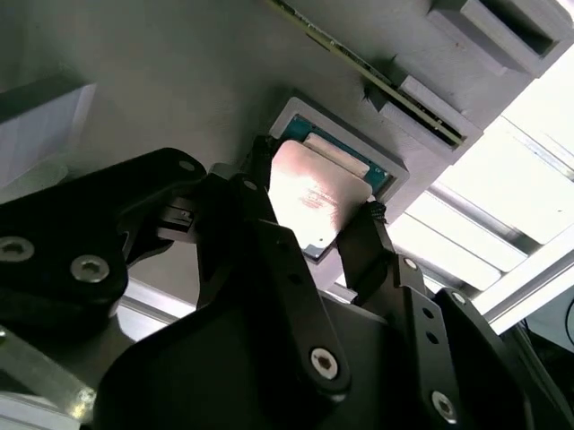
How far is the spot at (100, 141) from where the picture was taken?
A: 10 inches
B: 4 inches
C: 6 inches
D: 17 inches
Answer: C
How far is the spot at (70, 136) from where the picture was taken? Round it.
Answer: 6 inches
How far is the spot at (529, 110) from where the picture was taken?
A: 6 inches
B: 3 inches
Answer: A
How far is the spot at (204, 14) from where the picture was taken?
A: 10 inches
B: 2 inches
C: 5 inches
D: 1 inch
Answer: C
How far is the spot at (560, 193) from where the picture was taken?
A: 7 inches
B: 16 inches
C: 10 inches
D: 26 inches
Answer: A
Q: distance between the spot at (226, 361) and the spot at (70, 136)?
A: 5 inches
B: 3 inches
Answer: A
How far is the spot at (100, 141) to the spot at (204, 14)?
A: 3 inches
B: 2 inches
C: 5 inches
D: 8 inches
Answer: A
